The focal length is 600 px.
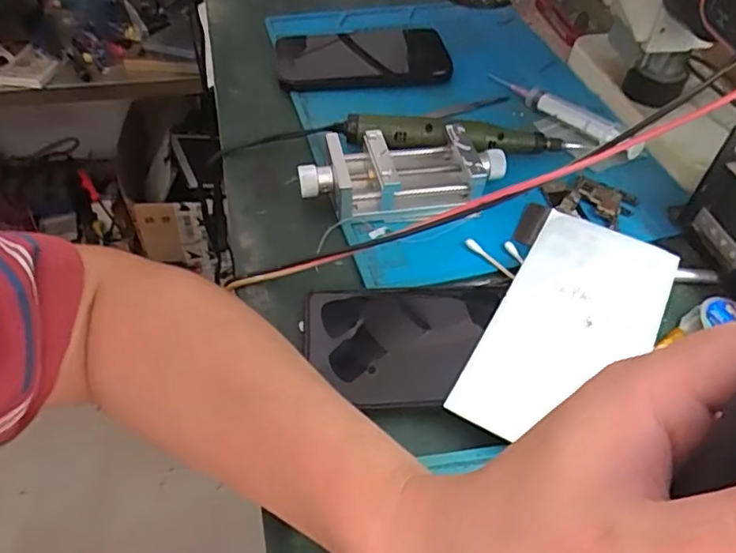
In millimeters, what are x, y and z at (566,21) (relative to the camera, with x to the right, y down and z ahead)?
(188, -241, 567)

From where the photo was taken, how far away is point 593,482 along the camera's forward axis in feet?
0.465

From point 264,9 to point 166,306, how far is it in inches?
16.60

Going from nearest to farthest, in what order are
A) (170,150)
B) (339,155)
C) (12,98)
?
(339,155) < (12,98) < (170,150)

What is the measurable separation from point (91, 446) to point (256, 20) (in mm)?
822

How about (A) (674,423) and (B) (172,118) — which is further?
(B) (172,118)

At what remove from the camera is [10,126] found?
1.363m

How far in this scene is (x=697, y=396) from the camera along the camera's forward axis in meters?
0.146

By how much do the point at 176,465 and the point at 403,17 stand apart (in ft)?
2.757

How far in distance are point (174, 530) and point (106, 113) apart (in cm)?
90.1

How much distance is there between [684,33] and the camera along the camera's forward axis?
408 mm

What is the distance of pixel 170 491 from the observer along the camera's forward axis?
1024mm

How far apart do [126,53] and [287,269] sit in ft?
2.415

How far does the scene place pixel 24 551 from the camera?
953mm

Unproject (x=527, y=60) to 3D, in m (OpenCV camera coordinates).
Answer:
(0.146, -0.197, 0.546)

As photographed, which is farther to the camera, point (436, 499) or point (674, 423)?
point (436, 499)

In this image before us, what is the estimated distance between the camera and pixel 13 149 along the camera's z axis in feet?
4.685

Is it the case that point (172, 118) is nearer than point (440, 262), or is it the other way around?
point (440, 262)

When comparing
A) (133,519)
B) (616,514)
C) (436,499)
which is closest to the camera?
(616,514)

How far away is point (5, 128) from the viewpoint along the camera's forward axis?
1369mm

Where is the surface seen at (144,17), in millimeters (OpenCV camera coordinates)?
(-377, -436, 1009)

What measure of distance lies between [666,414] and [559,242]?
8.92 inches

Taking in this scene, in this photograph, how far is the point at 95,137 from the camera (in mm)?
1408
